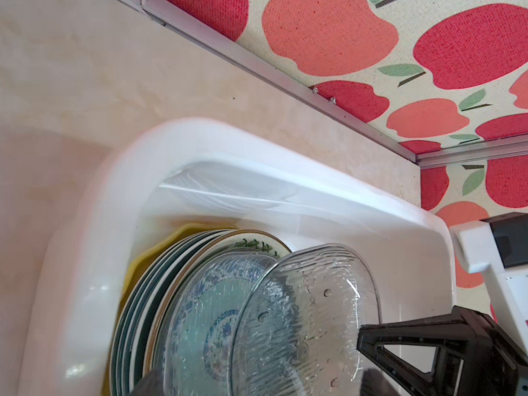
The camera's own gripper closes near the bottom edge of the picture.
How far is the plate located at (210, 299) from my fingertips? I need it in cm. About 16.6 cm
